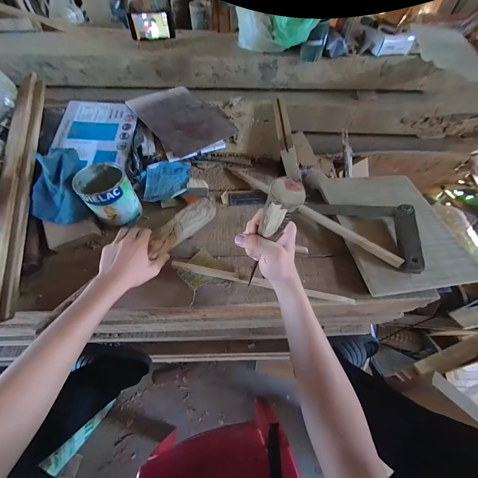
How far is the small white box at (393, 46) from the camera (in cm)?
78.2
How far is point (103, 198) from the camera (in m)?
0.457
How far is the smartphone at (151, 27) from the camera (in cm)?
82.6
